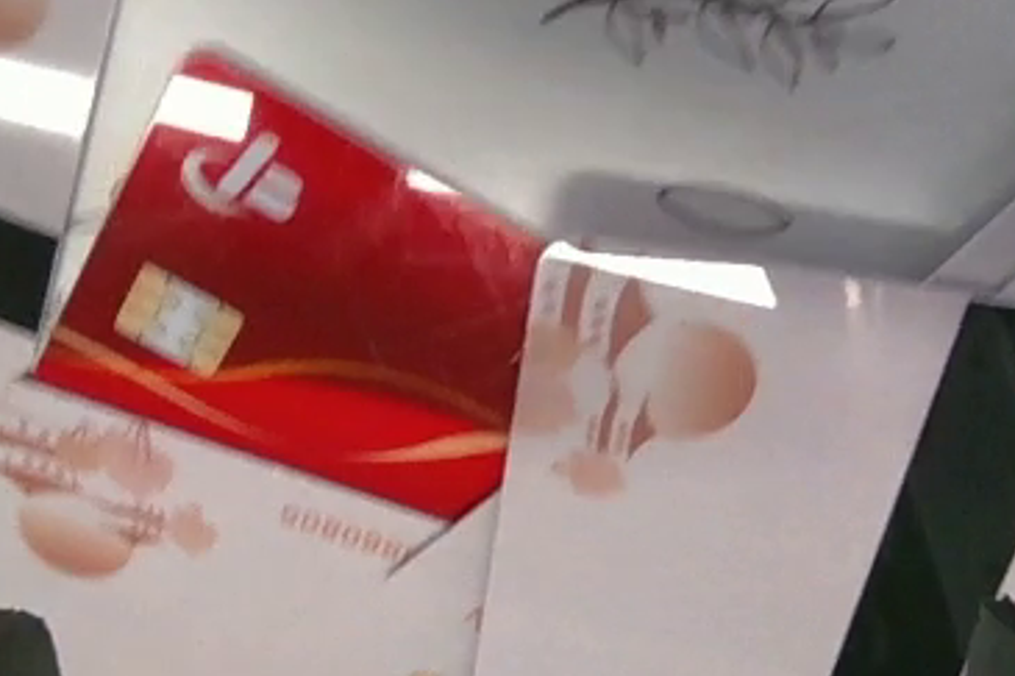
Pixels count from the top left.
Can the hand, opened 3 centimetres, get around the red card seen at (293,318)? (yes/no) No.
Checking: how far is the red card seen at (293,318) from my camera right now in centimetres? Its depth is about 11.4 centimetres.
